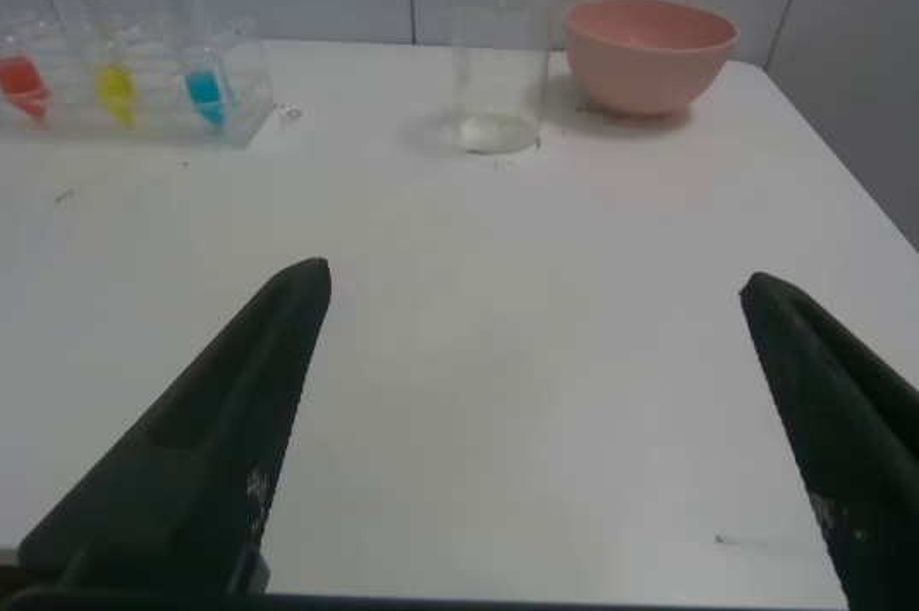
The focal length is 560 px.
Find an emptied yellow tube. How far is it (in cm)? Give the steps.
Pixel: (112, 76)
Opposite edges: (115, 64), (115, 117)
Size in pixels = 117 − 64 = 53 px
Physical size ≈ 4.0 cm
Depth = focal length × physical size / size in pixels = 560 × 4.0 / 53 = 42.3 cm
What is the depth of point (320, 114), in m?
0.491
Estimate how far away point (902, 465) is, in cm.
7.5
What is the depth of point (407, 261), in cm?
34.4
